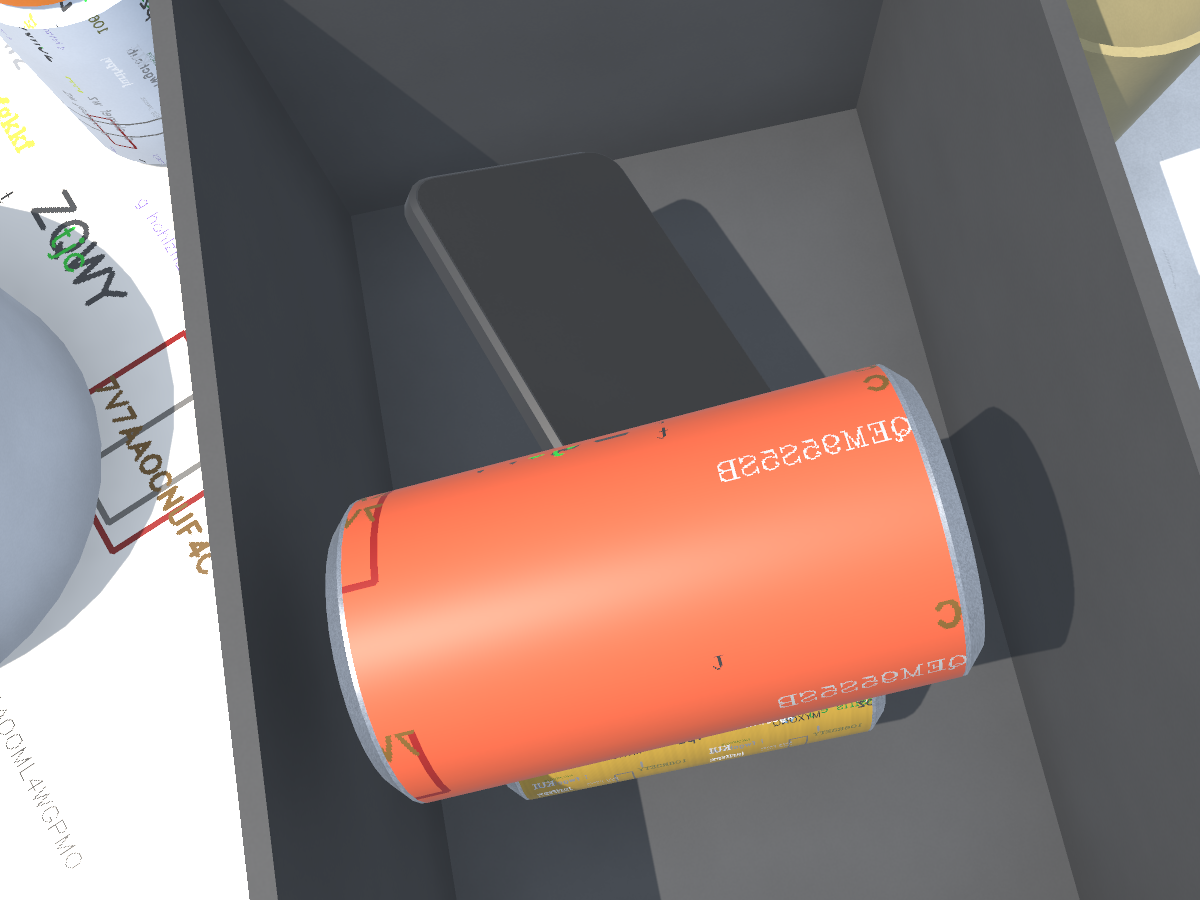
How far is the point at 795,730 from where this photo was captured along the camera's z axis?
0.339 meters

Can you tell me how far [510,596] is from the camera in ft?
0.748

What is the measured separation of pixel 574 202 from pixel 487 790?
18.8 centimetres

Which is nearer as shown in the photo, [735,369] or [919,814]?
[735,369]

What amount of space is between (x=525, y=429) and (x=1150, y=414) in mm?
221

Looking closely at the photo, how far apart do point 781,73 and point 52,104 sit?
281 millimetres

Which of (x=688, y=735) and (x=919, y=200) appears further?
(x=919, y=200)

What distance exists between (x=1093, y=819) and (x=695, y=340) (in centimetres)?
17.6

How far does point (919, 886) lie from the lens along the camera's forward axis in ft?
1.237

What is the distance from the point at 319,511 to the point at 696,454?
124 millimetres

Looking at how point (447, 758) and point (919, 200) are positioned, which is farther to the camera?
point (919, 200)

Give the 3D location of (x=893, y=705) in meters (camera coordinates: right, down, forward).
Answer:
(0.094, 0.082, 0.391)

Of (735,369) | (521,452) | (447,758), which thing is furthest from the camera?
(521,452)

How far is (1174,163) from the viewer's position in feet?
1.430

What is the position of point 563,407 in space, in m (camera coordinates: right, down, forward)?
(-0.009, -0.011, 0.309)

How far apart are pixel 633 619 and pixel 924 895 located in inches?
8.16

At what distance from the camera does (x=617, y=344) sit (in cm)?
32.7

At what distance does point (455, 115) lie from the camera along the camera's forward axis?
1.305ft

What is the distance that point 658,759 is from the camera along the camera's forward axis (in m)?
0.341

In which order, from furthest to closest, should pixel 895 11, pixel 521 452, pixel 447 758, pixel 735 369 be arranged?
pixel 521 452, pixel 895 11, pixel 735 369, pixel 447 758

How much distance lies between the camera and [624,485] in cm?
23.4

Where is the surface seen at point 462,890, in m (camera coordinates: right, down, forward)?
(-0.044, 0.140, 0.386)

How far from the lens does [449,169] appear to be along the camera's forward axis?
16.94 inches
